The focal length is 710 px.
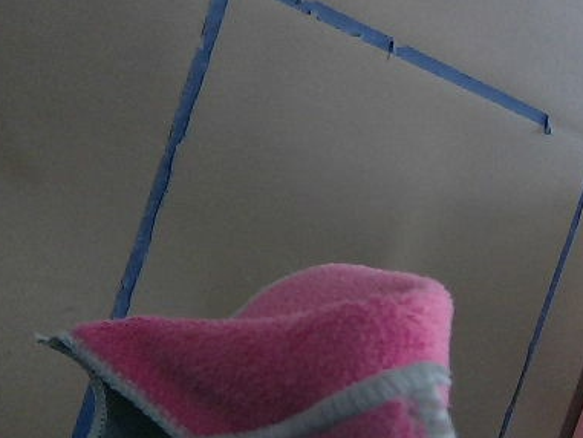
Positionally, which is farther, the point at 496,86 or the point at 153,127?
the point at 496,86

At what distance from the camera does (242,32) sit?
1.332 feet

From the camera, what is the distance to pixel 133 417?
188mm

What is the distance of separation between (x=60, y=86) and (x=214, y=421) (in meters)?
0.24

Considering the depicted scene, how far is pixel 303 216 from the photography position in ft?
1.52

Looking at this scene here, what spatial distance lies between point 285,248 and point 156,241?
0.291ft

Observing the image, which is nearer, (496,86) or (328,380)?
(328,380)

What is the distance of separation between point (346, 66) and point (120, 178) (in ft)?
0.52

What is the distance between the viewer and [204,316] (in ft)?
1.45

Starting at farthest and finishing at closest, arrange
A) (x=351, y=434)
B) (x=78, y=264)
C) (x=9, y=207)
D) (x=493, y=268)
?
(x=493, y=268), (x=78, y=264), (x=9, y=207), (x=351, y=434)

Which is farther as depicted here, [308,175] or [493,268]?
[493,268]

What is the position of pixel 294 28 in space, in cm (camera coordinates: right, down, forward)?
(0.2, -11.4, 42.3)

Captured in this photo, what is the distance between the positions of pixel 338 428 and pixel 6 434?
30.2cm

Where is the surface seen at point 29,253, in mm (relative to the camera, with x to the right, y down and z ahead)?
(-133, 17, 376)

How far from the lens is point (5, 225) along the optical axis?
36.6 cm

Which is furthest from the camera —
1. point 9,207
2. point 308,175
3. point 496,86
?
point 496,86

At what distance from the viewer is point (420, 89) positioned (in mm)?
488

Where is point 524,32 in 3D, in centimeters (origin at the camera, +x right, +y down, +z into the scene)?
(17.8, -14.2, 53.0)

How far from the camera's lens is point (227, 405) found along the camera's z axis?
0.17 m

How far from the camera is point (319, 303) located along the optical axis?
201 millimetres

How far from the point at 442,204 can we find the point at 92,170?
0.26 metres

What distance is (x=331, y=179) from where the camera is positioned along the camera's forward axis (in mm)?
468
